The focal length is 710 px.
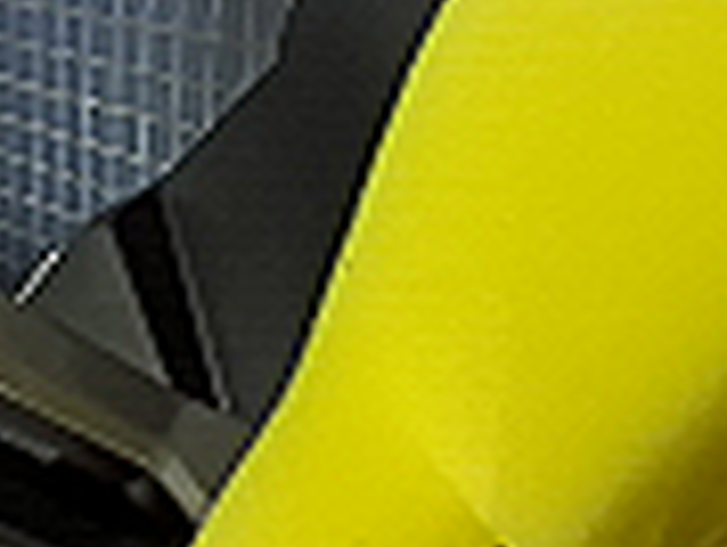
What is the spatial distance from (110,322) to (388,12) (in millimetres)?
298

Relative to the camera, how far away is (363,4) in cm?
35.6

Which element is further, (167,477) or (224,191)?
(224,191)

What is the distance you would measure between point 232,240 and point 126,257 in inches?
3.11

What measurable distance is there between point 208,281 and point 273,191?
9.4 centimetres

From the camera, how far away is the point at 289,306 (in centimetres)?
44.4

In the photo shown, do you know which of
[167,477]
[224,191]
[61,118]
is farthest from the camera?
[61,118]

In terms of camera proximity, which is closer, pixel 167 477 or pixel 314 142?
pixel 167 477

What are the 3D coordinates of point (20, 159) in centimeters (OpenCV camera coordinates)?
(-46.9, -15.9, 103.2)

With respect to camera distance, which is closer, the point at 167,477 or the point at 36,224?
the point at 167,477

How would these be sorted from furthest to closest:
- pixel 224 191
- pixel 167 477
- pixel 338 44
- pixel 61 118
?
pixel 61 118 → pixel 224 191 → pixel 338 44 → pixel 167 477

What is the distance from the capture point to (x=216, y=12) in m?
0.770

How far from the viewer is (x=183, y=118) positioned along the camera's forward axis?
2.718 feet

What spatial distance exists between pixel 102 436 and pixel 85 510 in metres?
0.030

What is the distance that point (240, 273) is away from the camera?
0.475 m

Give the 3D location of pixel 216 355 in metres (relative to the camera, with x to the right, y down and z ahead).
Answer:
(-0.098, 0.055, 0.499)

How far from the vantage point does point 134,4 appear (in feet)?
2.757

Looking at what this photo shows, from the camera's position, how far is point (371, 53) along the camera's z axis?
0.360 metres

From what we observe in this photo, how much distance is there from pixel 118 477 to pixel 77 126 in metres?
0.760

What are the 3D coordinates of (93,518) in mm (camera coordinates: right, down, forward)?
(-97, 89, 274)

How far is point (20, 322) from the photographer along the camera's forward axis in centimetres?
27.5

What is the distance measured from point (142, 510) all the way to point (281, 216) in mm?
206

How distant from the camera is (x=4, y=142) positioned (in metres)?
1.049
